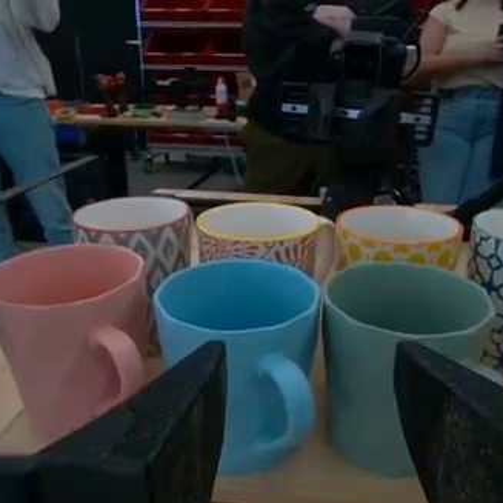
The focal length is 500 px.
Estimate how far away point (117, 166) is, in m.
3.324
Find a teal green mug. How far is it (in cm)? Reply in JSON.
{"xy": [396, 302], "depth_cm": 31.1}
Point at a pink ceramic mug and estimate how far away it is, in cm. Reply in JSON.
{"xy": [71, 371], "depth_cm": 27.7}
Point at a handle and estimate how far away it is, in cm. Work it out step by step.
Location: (276, 366)
Edge pixels: (286, 357), (286, 448)
Size in pixels = 448 - 357 = 91 px
Physical size: about 4.4 cm
Distance = focal length * physical size / size in pixels = 500 * 4.4 / 91 = 24.2 cm
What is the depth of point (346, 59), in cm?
57.3
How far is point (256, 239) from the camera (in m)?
0.320
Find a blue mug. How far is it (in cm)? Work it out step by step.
Location: (245, 302)
Edge pixels: (237, 260), (237, 474)
Size in pixels = 474 - 260 = 214 px
Physical size: about 12.4 cm
Distance = focal length * physical size / size in pixels = 500 * 12.4 / 214 = 29.0 cm
